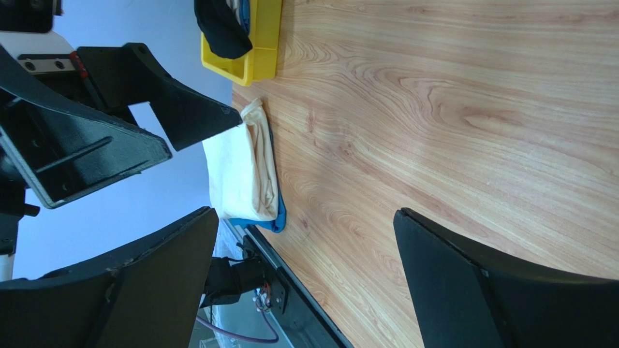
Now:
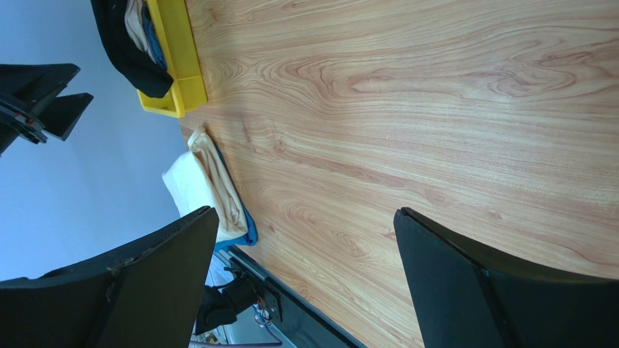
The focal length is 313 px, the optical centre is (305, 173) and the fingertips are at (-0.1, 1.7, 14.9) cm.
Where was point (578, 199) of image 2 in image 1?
out of view
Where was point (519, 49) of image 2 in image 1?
out of view
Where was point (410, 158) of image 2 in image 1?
[509, 213]
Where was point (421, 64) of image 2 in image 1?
[569, 121]
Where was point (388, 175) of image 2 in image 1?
[472, 220]
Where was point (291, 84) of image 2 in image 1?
[386, 92]
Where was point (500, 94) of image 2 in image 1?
out of view
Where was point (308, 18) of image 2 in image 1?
[437, 30]
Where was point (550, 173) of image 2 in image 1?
out of view
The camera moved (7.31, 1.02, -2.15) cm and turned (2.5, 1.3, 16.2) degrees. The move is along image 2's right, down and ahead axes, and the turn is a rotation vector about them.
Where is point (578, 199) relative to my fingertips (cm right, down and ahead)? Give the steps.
Match in image 1: out of view, so can't triangulate
Depth ~ 19.5 cm
Right of the camera ~ 17.2 cm
Down from the camera ~ 1.7 cm
Offset = (right, down, depth) - fingertips = (17.2, 1.7, 19.5) - (-0.1, 1.7, 14.9) = (17.3, 0.0, 4.6) cm
Between the fingers? no
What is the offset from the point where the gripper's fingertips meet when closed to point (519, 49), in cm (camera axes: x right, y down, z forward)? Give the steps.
Match in image 1: out of view, so can't triangulate
Depth ~ 19.3 cm
Right of the camera ~ 13.4 cm
Down from the camera ~ -7.8 cm
Offset = (right, down, depth) - fingertips = (13.4, -7.8, 19.3) - (-0.1, 1.7, 14.9) = (13.5, -9.5, 4.4) cm
Between the fingers? no
